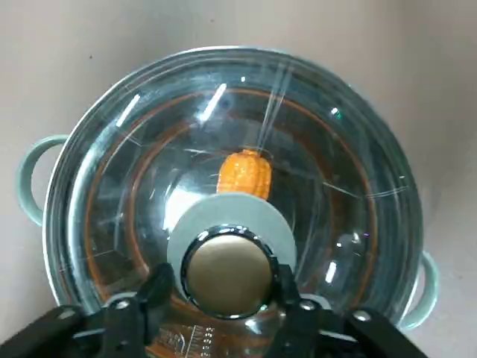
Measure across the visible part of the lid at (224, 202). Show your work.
Physical span ≈ 23.9 cm
Opposite edges: (47, 202), (419, 202)
Span in the image = 419 − 47 = 372 px
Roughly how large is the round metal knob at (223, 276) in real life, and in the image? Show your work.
Physical span ≈ 4.0 cm
Opposite edges: (185, 276), (271, 276)
Span in the image = 271 − 185 = 86 px
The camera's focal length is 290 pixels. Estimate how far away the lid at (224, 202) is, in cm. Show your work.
Distance from the camera = focal length × physical span / span in the image = 290 × 23.9 / 372 = 18.6 cm
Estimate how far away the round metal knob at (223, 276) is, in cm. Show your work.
Distance from the camera = focal length × physical span / span in the image = 290 × 4.0 / 86 = 13.5 cm
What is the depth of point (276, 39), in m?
0.321
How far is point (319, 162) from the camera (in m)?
0.198
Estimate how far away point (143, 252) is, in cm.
20.4
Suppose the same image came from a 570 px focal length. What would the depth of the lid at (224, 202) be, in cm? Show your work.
Distance from the camera = focal length × physical span / span in the image = 570 × 23.9 / 372 = 36.6 cm
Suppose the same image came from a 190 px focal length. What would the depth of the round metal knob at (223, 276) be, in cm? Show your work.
Distance from the camera = focal length × physical span / span in the image = 190 × 4.0 / 86 = 8.8 cm
